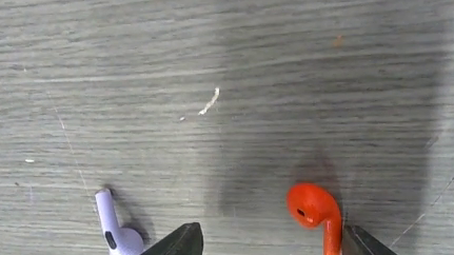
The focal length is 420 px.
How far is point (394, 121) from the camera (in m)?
0.13
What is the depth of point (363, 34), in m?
0.12
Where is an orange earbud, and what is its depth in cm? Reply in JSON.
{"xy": [311, 206], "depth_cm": 14.3}
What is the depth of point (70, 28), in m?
0.14
